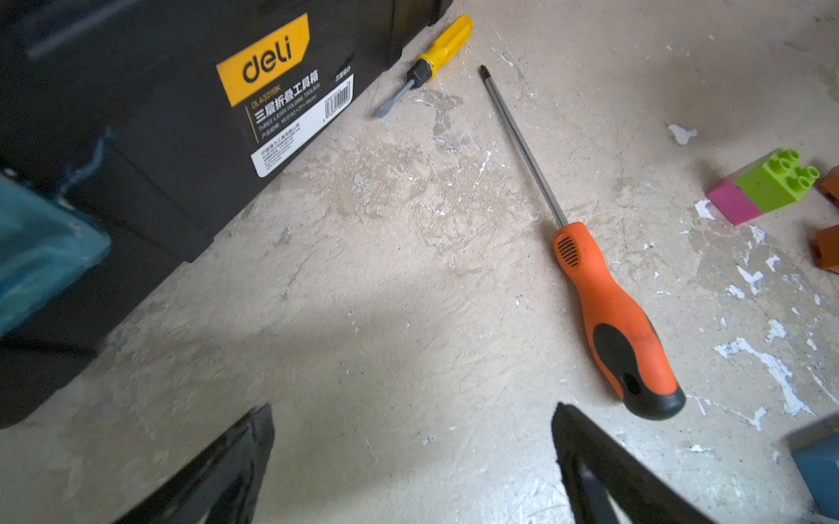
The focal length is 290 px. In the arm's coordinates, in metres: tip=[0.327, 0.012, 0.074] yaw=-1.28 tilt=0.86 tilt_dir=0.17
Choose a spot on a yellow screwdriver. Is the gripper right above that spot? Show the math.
Yellow screwdriver: at (442, 43)
Spot straight below the gripper: (400, 408)
Gap right in the picture ≈ 0.027 m
Gap up in the picture ≈ 0.243 m
Picture right, in the arm's axes = (cos(yaw), sin(yaw)) = (cos(-1.28), sin(-1.28)) = (0.287, -0.958)
Picture up, in the arm's axes = (-sin(yaw), cos(yaw)) = (0.958, 0.287)
Move = gap right × picture right + gap up × picture up = 0.027 × (0.287, -0.958) + 0.243 × (0.958, 0.287) = (0.241, 0.044) m
Goal = tip + move = (0.327, 0.012) + (0.241, 0.044) = (0.568, 0.056) m
Length of the move = √(0.241² + 0.044²) = 0.245 m
Lined up (within 0.02 m)? 0.245 ≥ 0.02, so no
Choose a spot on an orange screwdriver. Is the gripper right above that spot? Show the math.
Orange screwdriver: at (608, 308)
Spot straight below the gripper: (400, 408)
Gap right in the picture ≈ 0.116 m
Gap up in the picture ≈ 0.048 m
Picture right, in the arm's axes = (cos(yaw), sin(yaw)) = (cos(-1.28), sin(-1.28)) = (0.287, -0.958)
Picture up, in the arm's axes = (-sin(yaw), cos(yaw)) = (0.958, 0.287)
Move = gap right × picture right + gap up × picture up = 0.116 × (0.287, -0.958) + 0.048 × (0.958, 0.287) = (0.079, -0.097) m
Goal = tip + move = (0.327, 0.012) + (0.079, -0.097) = (0.406, -0.085) m
Length of the move = √(0.079² + (-0.097)²) = 0.125 m
Lined up (within 0.02 m)? 0.125 ≥ 0.02, so no
